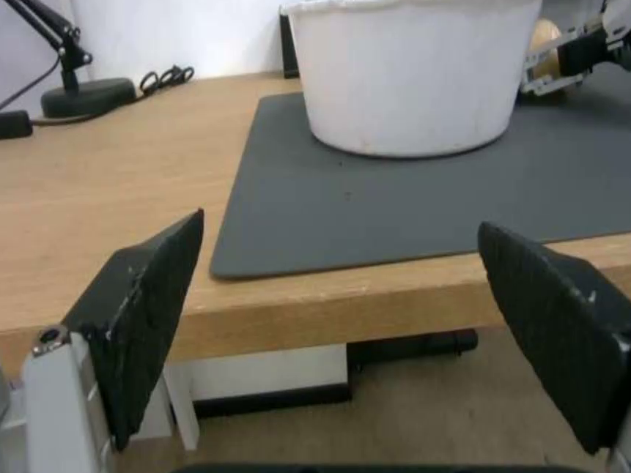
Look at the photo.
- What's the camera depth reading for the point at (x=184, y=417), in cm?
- 103.5 centimeters
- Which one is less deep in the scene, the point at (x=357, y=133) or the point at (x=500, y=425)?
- The point at (x=357, y=133)
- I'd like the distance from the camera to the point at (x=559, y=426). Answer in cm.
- 102.2 centimeters
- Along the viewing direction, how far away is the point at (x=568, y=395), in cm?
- 8.6 centimeters
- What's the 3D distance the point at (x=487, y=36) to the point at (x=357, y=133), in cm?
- 10.9 centimeters
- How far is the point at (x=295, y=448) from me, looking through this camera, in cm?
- 104.3 centimeters
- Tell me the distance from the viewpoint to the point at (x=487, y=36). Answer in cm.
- 26.0 centimeters
